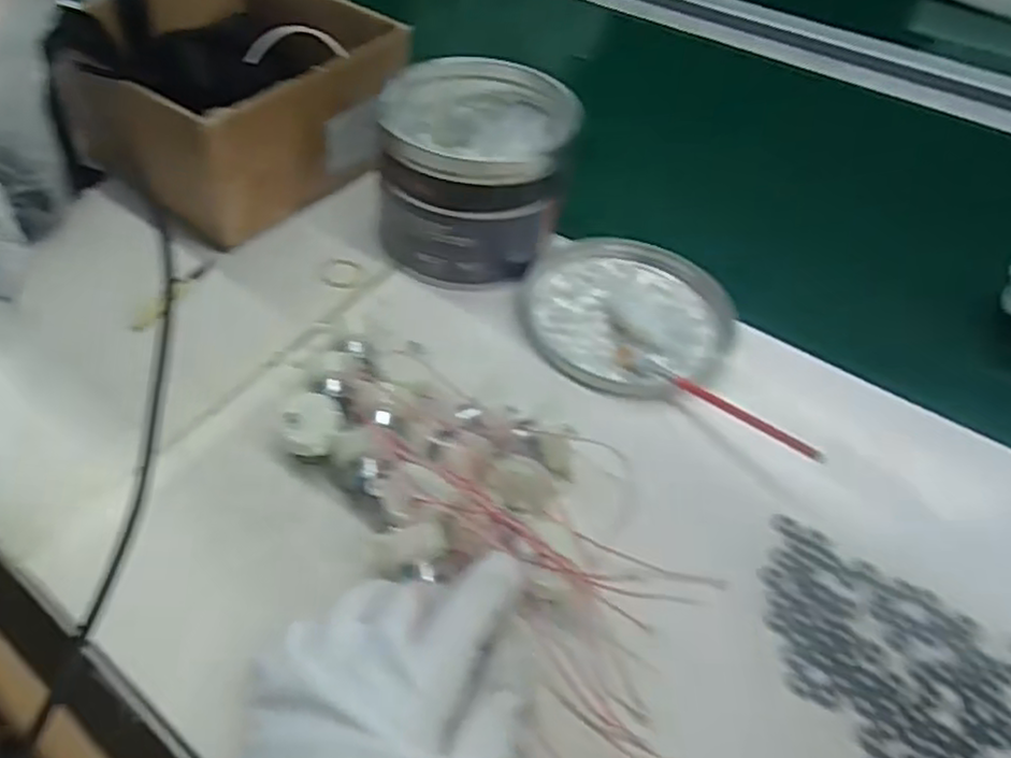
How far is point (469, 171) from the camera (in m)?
0.470
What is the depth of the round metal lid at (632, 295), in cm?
49.7
